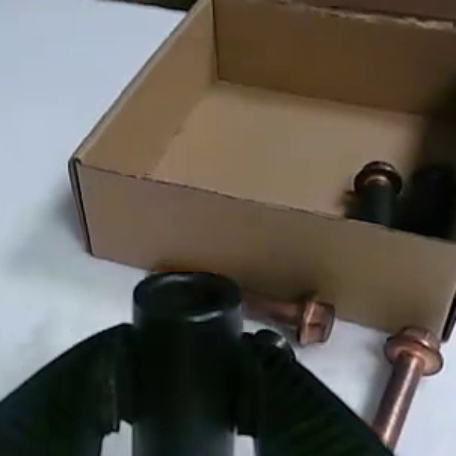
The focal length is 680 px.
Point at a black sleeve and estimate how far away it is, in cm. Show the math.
Pixel: (186, 406)
Opposite edges: (130, 382), (239, 386)
Apparent size = √((239 - 130)² + (386 - 382)²) = 109 px
Actual size ≈ 2.1 cm
Distance from the camera = focal length × actual size / apparent size = 680 × 2.1 / 109 = 13.1 cm
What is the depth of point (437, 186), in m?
0.300
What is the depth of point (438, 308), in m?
0.251
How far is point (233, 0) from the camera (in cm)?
37.1
